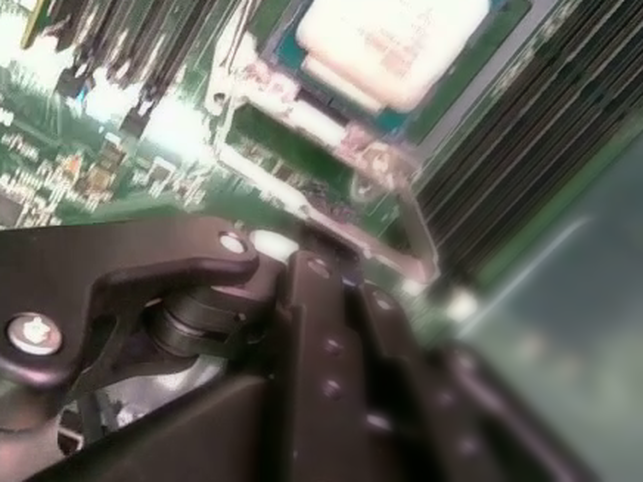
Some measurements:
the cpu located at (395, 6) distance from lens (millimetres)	166
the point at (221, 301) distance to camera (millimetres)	115
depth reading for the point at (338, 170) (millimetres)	197
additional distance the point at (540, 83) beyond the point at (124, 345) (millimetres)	86
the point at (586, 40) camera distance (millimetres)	181
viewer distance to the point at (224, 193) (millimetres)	198
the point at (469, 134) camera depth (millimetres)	193
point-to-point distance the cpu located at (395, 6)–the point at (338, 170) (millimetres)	54
